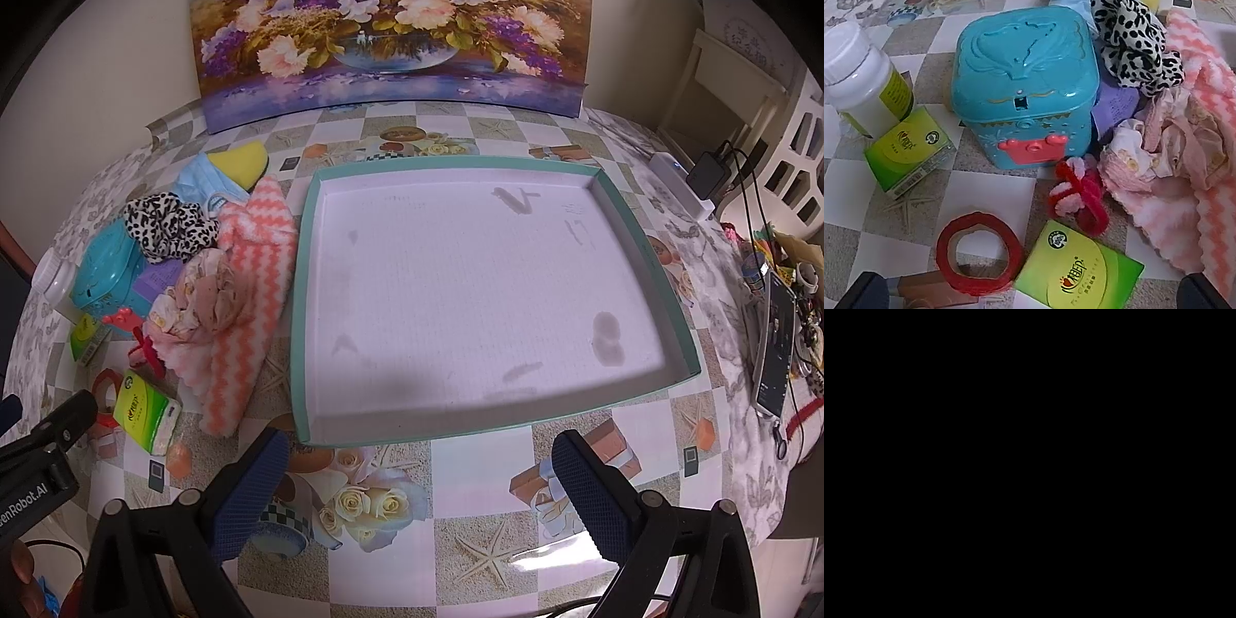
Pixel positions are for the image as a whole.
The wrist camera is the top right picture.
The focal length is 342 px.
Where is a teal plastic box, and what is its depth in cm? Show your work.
Location: (1024, 78)
Endpoints: (949, 103), (1098, 72)
Size in pixels = √((1098 − 949)² + (103 − 72)²) = 152 px
Actual size ≈ 8.0 cm
Depth = focal length × actual size / size in pixels = 342 × 8.0 / 152 = 18.0 cm
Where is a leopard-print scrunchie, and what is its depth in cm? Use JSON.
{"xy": [1134, 46], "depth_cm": 16.0}
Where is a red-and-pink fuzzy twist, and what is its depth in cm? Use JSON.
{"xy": [1079, 193], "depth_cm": 20.6}
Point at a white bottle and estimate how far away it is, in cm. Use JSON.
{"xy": [859, 78], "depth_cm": 21.4}
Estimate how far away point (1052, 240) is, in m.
0.197
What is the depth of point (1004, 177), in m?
0.247
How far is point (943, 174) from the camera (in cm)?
25.7
